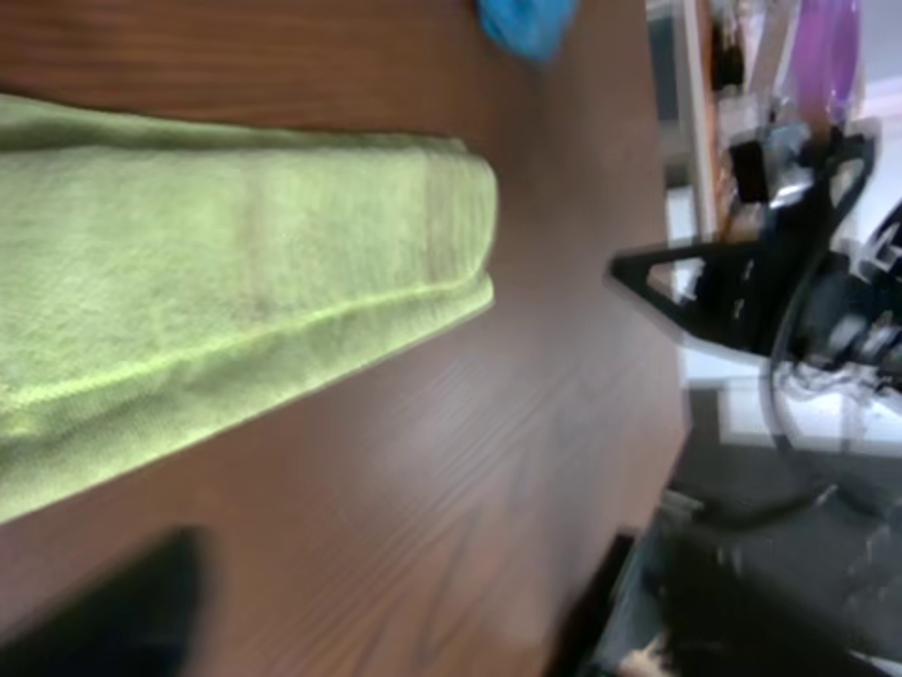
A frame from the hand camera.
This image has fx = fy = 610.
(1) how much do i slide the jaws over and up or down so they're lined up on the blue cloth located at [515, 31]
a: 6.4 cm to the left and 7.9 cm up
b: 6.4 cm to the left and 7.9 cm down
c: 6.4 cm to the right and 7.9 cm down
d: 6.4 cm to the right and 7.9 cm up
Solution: d: 6.4 cm to the right and 7.9 cm up
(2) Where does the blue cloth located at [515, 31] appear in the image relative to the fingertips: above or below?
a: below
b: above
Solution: b: above
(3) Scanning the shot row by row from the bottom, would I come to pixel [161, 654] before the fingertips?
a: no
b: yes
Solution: b: yes
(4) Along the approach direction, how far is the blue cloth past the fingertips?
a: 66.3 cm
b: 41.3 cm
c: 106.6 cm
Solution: b: 41.3 cm
